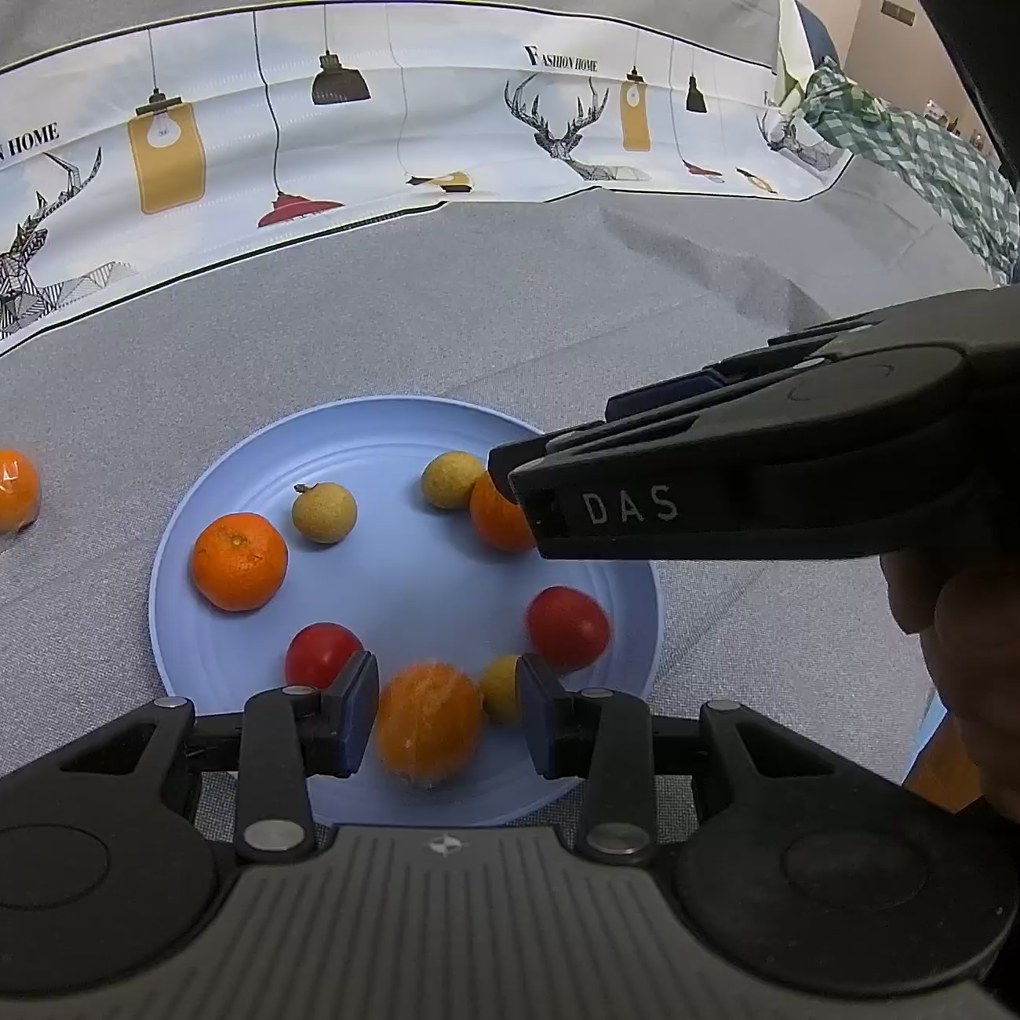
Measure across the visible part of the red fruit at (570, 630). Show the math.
Actual size: about 3.3 cm
Edge pixels: (537, 595), (596, 658)
Size in pixels = sqrt((596 - 537)^2 + (658 - 595)^2) = 86 px
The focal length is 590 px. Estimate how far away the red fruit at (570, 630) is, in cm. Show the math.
Depth = focal length * actual size / size in pixels = 590 * 3.3 / 86 = 22.6 cm
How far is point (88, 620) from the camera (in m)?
0.21
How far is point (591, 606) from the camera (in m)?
0.21
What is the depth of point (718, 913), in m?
0.04
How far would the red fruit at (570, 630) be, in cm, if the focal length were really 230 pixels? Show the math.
Depth = focal length * actual size / size in pixels = 230 * 3.3 / 86 = 8.8 cm
